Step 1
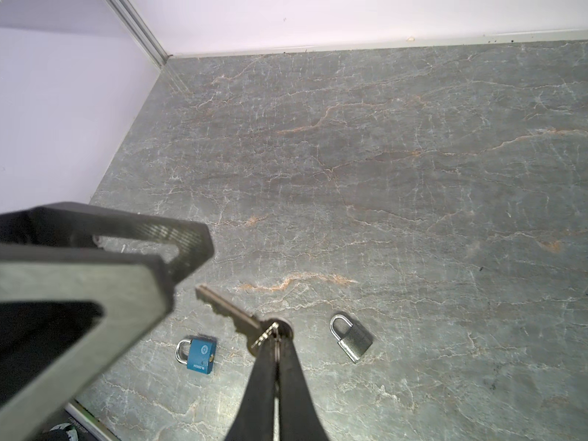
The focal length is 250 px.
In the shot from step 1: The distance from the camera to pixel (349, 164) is 403 mm.
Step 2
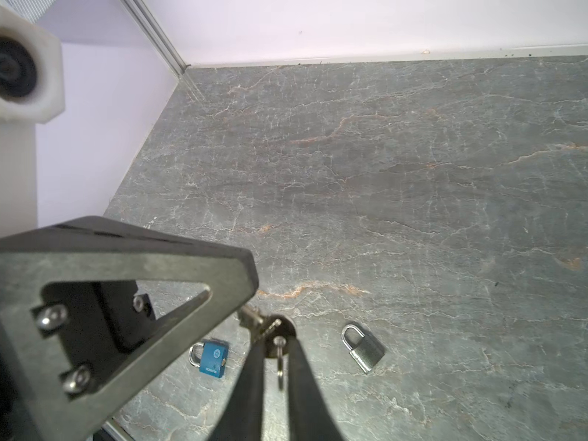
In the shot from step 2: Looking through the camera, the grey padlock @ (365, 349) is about 315 mm away.
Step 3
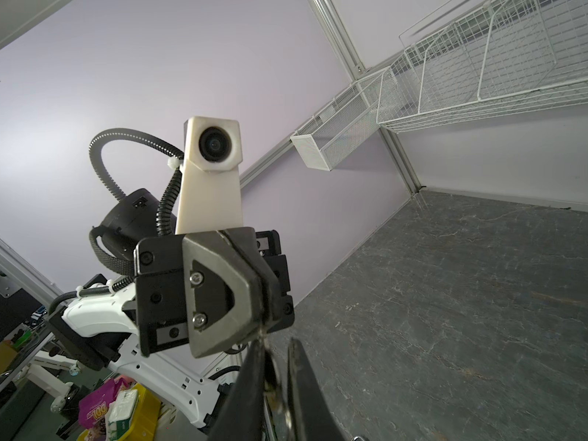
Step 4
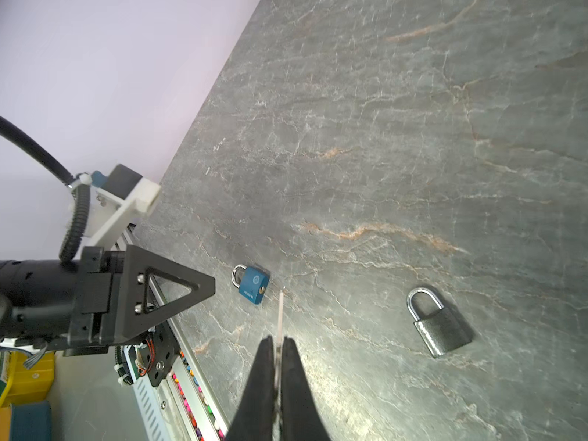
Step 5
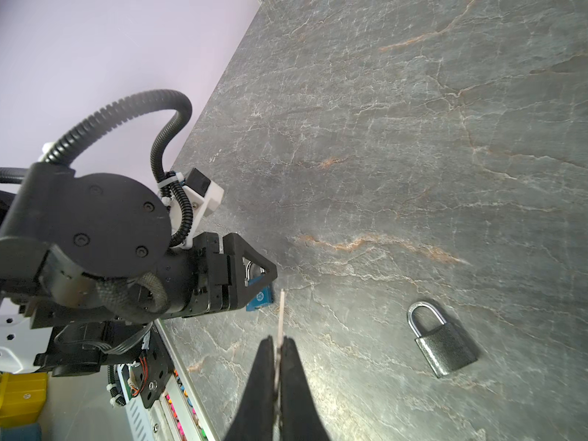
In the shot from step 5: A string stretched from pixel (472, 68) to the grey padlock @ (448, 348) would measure 263 mm.
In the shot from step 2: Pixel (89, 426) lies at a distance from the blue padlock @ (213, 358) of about 308 mm.
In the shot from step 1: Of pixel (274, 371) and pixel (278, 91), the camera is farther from pixel (278, 91).
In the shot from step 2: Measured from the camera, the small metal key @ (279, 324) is 96 mm away.
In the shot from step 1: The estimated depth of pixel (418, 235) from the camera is 344 mm.
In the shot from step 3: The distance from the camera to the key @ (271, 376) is 88 mm.
